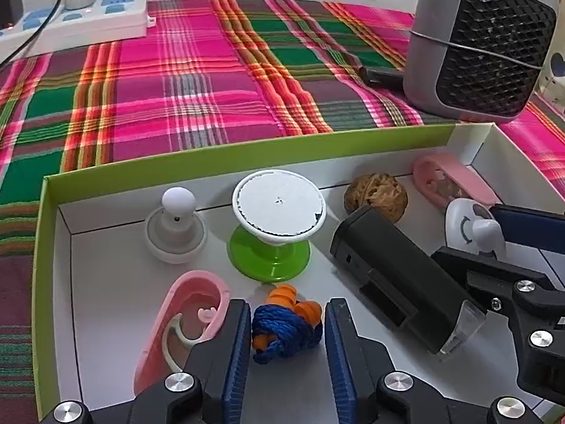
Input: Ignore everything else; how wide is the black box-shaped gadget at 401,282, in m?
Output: 0.027 m
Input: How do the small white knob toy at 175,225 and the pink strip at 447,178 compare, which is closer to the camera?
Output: The small white knob toy
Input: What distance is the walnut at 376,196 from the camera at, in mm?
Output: 155 mm
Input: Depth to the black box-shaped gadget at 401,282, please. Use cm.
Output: 12.7 cm
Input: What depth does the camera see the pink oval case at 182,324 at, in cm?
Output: 11.4 cm
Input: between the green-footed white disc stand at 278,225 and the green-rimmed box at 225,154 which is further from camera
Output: The green-rimmed box
